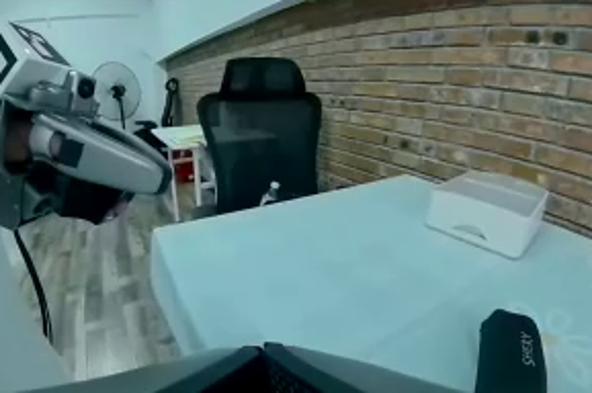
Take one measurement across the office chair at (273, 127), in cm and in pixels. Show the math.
Actual span ≈ 47.0 cm
Opposite edges: (206, 140), (320, 118)
Span in the image = sqrt((320 - 206)^2 + (140 - 118)^2) = 116 px
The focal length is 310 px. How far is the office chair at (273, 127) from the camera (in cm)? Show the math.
Distance = focal length * actual span / span in the image = 310 * 47.0 / 116 = 125.6 cm
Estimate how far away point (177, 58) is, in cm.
340.6
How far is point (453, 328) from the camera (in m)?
0.345
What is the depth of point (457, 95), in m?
0.804
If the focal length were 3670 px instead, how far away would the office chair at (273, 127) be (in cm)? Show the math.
Distance = focal length * actual span / span in the image = 3670 * 47.0 / 116 = 1487.0 cm
